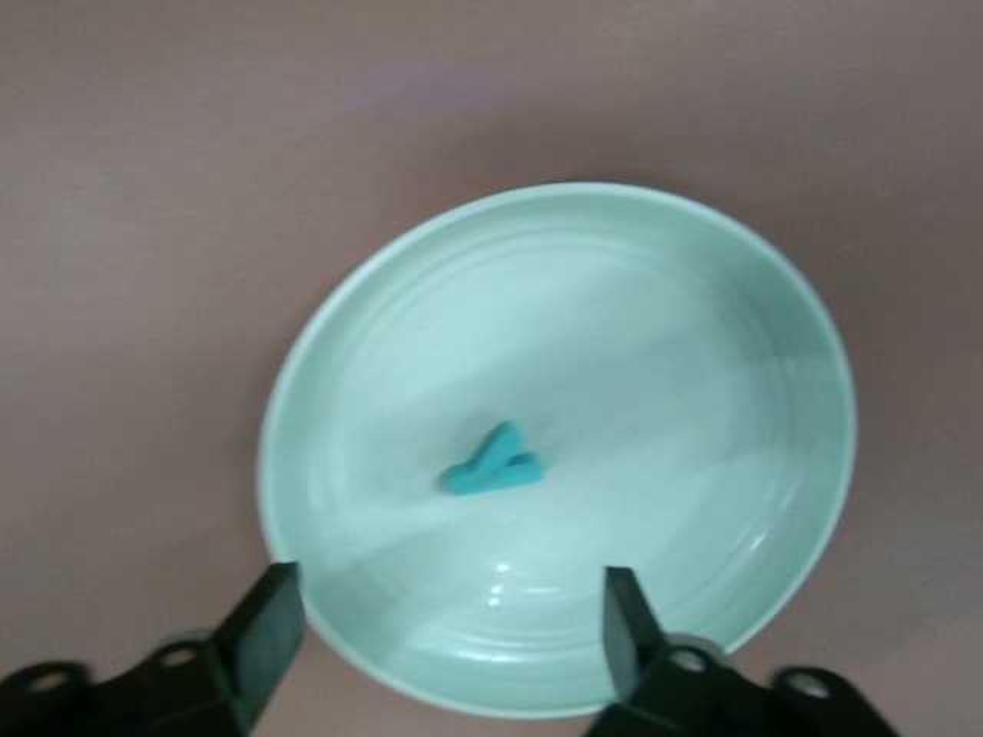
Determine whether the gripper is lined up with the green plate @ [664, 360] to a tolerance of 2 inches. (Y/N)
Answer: N
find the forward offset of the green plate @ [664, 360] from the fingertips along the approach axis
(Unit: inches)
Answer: 2 inches
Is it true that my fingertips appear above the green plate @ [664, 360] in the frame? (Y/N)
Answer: N
